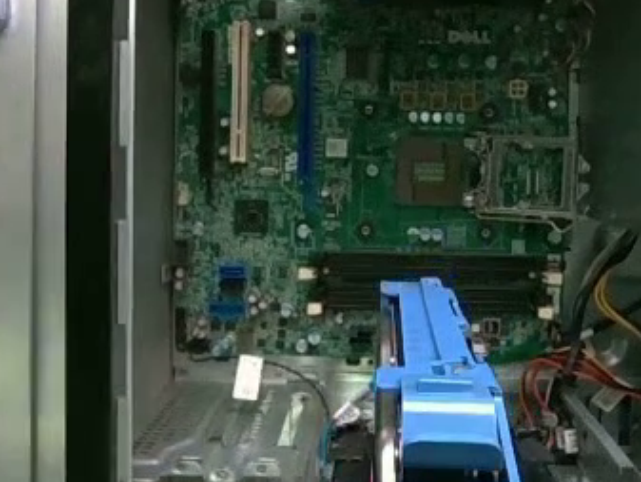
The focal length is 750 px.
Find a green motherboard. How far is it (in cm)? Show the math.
Location: (366, 143)
Edges: (177, 162), (578, 170)
Span in pixels = √((578 - 177)² + (170 - 162)²) = 401 px
Actual span ≈ 24.5 cm
Distance = focal length · actual span / span in pixels = 750 · 24.5 / 401 = 45.8 cm
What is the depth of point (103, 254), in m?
0.317
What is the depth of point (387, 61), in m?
0.469
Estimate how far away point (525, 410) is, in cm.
46.7
